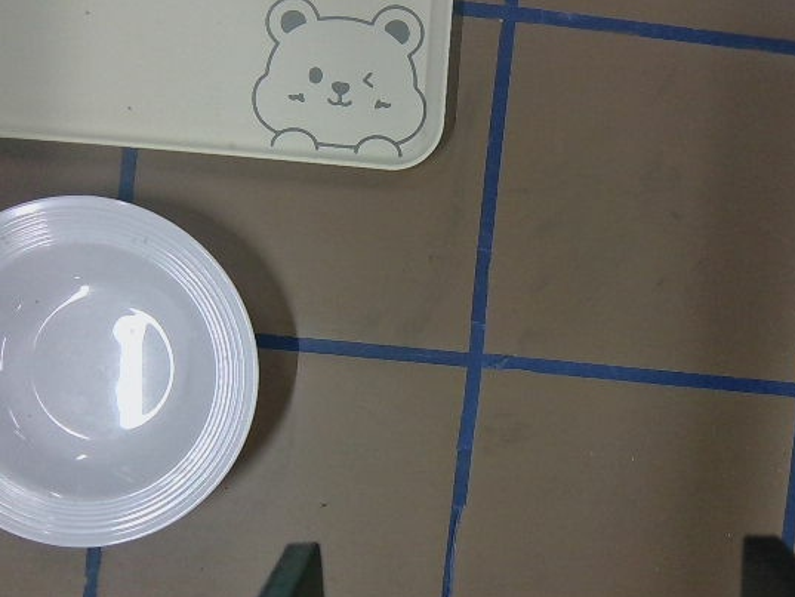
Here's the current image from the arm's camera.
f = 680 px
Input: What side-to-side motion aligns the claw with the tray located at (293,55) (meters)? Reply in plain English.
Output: Just about 0.137 m to the left.
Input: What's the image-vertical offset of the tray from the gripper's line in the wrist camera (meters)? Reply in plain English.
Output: Move 0.199 m up.
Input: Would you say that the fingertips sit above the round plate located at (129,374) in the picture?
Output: No.
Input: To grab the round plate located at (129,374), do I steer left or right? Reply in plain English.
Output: Left, I think.
